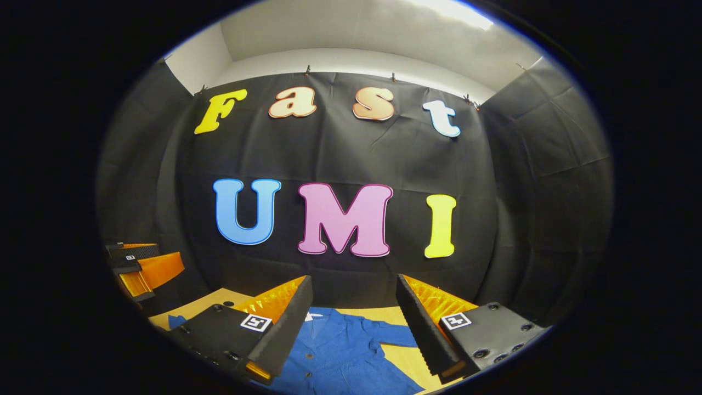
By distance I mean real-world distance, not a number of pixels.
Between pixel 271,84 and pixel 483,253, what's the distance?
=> roughly 1672 mm
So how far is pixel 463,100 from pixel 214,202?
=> roughly 1802 mm
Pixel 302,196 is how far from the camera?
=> roughly 695 mm
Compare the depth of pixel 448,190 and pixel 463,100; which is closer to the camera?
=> pixel 448,190
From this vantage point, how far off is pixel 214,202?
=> roughly 644 mm
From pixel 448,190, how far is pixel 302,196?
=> roughly 661 mm
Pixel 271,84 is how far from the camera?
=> roughly 785 mm
